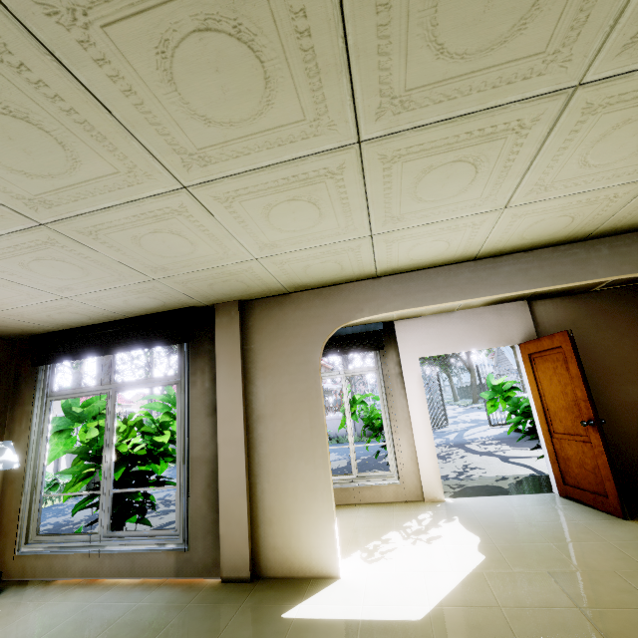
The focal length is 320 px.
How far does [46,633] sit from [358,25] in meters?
4.49

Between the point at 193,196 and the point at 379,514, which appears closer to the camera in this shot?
the point at 193,196

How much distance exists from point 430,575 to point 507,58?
11.9 ft

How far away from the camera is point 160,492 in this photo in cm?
879

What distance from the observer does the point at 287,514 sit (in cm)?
311

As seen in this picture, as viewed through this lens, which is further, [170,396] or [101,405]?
[170,396]

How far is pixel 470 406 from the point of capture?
113ft

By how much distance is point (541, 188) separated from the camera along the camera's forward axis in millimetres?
2201

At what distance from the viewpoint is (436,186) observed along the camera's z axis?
2055 mm

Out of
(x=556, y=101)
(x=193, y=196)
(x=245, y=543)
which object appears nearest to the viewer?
(x=556, y=101)

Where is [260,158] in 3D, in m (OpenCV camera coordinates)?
(-0.30, -0.84, 1.67)

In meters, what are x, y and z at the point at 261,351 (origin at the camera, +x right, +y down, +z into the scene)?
(-0.64, 0.36, 3.56)

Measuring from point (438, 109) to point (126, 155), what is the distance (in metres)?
1.51

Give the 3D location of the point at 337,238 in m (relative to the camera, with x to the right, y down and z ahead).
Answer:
(0.15, -0.65, 2.57)

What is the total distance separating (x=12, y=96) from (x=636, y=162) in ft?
10.9

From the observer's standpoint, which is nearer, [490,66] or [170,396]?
[490,66]

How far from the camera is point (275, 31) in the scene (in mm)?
1114

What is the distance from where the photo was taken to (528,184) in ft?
7.02

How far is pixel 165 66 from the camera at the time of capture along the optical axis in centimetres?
119

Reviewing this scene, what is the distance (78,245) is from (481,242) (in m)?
3.28

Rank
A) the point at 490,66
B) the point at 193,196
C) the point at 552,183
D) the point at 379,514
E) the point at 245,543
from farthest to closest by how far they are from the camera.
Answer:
the point at 379,514 > the point at 245,543 > the point at 552,183 > the point at 193,196 > the point at 490,66

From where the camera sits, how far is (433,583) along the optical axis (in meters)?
2.66

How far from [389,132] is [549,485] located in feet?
18.5
